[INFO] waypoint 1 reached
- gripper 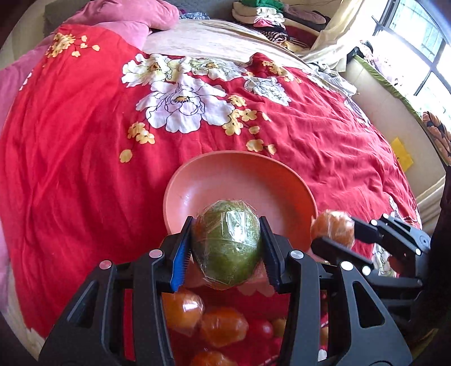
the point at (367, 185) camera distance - 0.249 metres
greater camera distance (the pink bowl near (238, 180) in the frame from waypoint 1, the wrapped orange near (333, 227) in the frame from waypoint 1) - the pink bowl
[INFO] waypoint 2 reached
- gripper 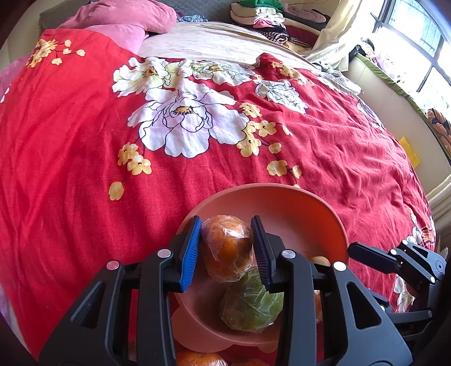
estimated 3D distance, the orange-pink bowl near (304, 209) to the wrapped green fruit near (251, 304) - 0.098 metres
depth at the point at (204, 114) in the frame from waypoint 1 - 0.232 metres
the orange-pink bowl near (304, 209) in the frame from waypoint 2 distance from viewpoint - 0.148 metres
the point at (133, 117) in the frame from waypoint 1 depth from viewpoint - 0.205 metres
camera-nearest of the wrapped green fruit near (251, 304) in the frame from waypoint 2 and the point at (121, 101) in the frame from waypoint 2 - the wrapped green fruit near (251, 304) in the frame from waypoint 2
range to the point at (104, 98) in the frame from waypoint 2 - 0.199 metres
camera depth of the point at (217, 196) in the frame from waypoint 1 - 0.174 metres
